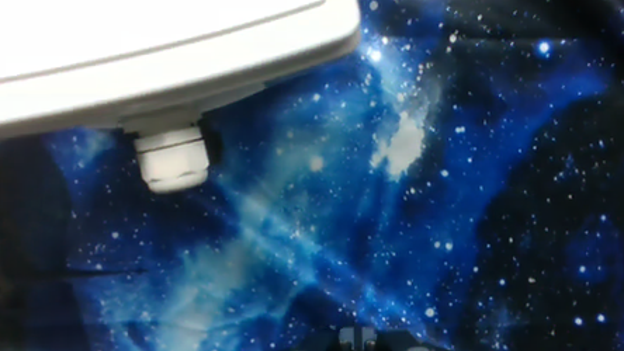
I'd like the distance from the camera to point (130, 69).
Answer: approx. 22.9 cm
How far away from the viewer does point (451, 277) sit?
Answer: approx. 45.7 cm
Quick check: how far is point (541, 135) from point (451, 277)?
Answer: approx. 12.3 cm
Give the depth of point (616, 121) relative to the camera.
Answer: approx. 45.3 cm
Estimate, in the real 3D scene, the distance from point (616, 121) to point (120, 344).
Answer: approx. 38.7 cm
Checking: how far is point (23, 167) from my camera right now?
Answer: approx. 43.0 cm
I'm wondering how far point (477, 164) is from point (23, 167).
Answer: approx. 30.5 cm
Checking: how far is point (477, 164) from my camera right now?
Answer: approx. 44.9 cm
